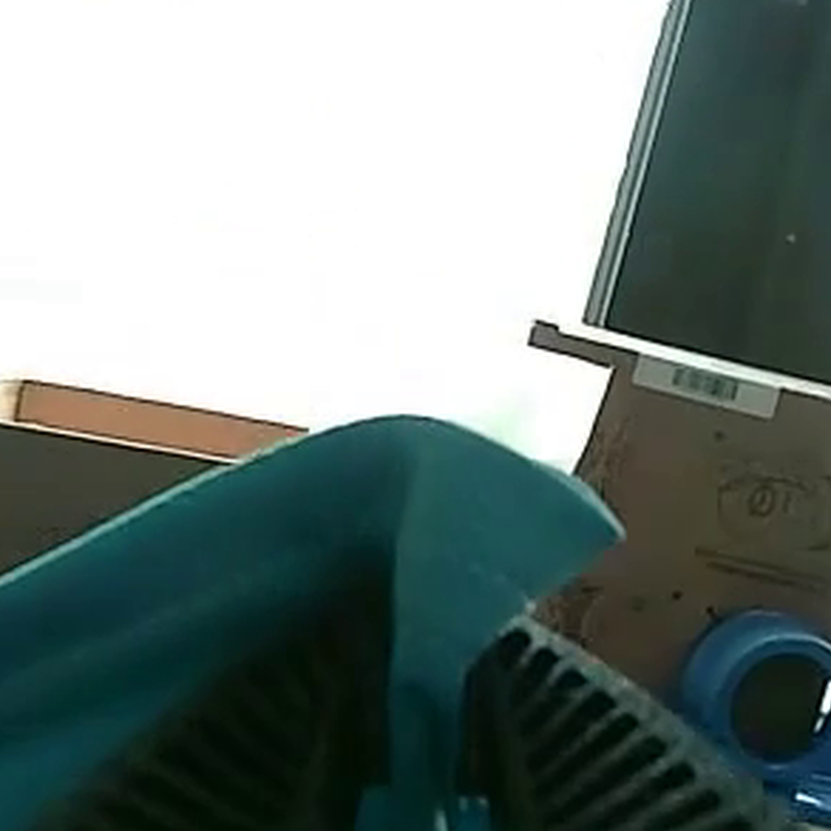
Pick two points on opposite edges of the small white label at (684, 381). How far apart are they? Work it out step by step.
Physical size ≈ 7.6 cm
Endpoints: (633, 369), (774, 403)
Apparent size = √((774 - 633)² + (403 - 369)²) = 145 px
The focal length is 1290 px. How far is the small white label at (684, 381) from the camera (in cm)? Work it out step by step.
Distance from the camera = focal length · physical size / apparent size = 1290 · 7.6 / 145 = 67.6 cm
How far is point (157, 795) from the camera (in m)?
0.098
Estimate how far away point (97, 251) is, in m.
0.943
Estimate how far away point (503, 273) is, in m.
0.940
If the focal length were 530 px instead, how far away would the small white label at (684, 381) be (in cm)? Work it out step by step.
Distance from the camera = focal length · physical size / apparent size = 530 · 7.6 / 145 = 27.8 cm
